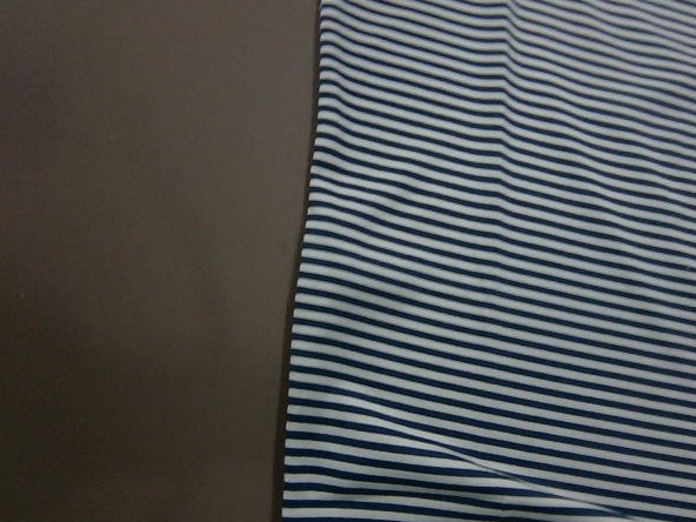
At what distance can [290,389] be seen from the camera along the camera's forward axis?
0.224 meters

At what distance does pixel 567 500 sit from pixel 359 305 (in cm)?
12.2

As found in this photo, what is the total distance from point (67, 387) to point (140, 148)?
0.099 meters

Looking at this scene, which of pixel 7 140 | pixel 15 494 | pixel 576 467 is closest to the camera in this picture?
pixel 15 494

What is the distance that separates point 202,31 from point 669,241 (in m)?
0.248

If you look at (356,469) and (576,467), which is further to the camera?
(576,467)

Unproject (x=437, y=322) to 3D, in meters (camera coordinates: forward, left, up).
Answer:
(0.247, -0.041, -0.028)

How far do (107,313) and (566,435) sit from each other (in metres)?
0.203

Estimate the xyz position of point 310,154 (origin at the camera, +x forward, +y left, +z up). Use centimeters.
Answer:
(24.4, 1.6, 4.7)

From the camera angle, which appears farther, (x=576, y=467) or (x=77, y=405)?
(x=576, y=467)

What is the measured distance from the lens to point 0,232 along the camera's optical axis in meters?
0.216

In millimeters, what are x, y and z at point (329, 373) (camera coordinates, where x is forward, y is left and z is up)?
(230, 8, -47)

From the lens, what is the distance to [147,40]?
0.783 ft

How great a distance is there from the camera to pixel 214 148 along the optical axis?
0.235 metres

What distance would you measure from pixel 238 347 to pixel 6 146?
0.405ft

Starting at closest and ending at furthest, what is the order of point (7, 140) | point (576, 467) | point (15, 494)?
point (15, 494), point (7, 140), point (576, 467)

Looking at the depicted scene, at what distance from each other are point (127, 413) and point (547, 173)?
0.220 metres

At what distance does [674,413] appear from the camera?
25.4 centimetres

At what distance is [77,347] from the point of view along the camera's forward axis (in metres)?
0.213

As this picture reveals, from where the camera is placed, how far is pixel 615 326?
260 millimetres

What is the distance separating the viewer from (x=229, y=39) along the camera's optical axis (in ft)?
0.806

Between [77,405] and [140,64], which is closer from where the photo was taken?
[77,405]

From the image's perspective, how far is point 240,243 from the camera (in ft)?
0.754
